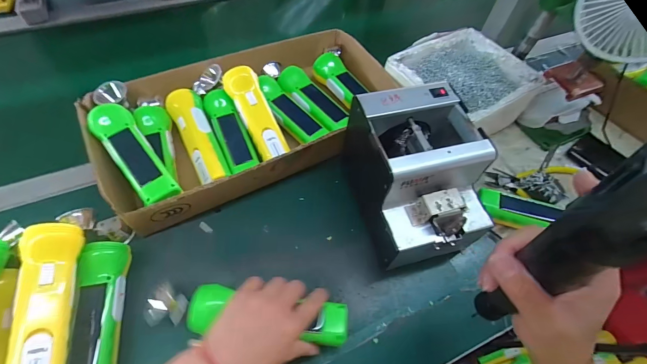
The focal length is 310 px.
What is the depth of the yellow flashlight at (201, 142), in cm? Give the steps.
Endpoints: (178, 89), (214, 180)
True span ≈ 14.3 cm
Apparent span = √((214 - 178)² + (180 - 89)²) = 98 px
Depth = focal length · true span / apparent span = 310 · 14.3 / 98 = 45.2 cm
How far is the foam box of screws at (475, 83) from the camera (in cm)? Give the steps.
Endpoints: (412, 43), (525, 108)
True span ≈ 21.5 cm
Apparent span = √((525 - 412)² + (108 - 43)²) = 130 px
Depth = focal length · true span / apparent span = 310 · 21.5 / 130 = 51.3 cm
